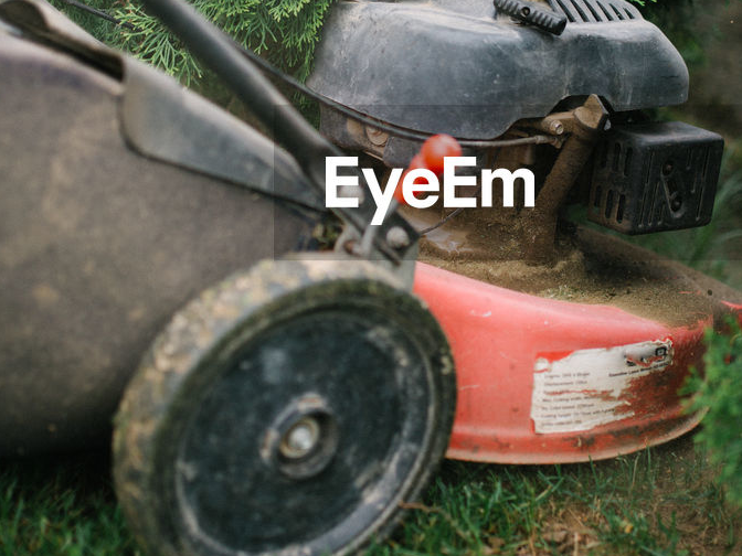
Input: Quick check: how far is the red mower deck seen at (573, 349) from the black engine cover seen at (489, 54)?
Options: 0.538 m | 0.249 m | 1.161 m
Output: 0.249 m
Input: Is the white warning label seen at (590, 383) in front of the black mower wheel seen at (283, 420), as seen from the camera?
Options: No | Yes
Output: No
Input: What depth would a depth sensor at the camera report for the red mower deck seen at (573, 349)?
Options: 1.003 m | 0.336 m | 1.733 m | 0.581 m
Output: 1.003 m
Input: Has the black engine cover seen at (489, 54) got more than 0.6 m of space between it and the camera?
Options: Yes | No
Output: Yes
Input: I'm trying to figure out if the spot at pixel (179, 552) or the spot at pixel (407, 39) is closer to the camera. Which?
Options: the spot at pixel (407, 39) | the spot at pixel (179, 552)
Output: the spot at pixel (179, 552)
Input: What's farther from the viewpoint: the spot at pixel (216, 189) or the spot at pixel (584, 39)?
Options: the spot at pixel (216, 189) | the spot at pixel (584, 39)
Output: the spot at pixel (584, 39)
Input: What's the length of the vector from the spot at pixel (216, 189) to the spot at pixel (407, 39)?
Options: 0.057 m | 0.163 m | 0.096 m | 0.276 m
Output: 0.276 m
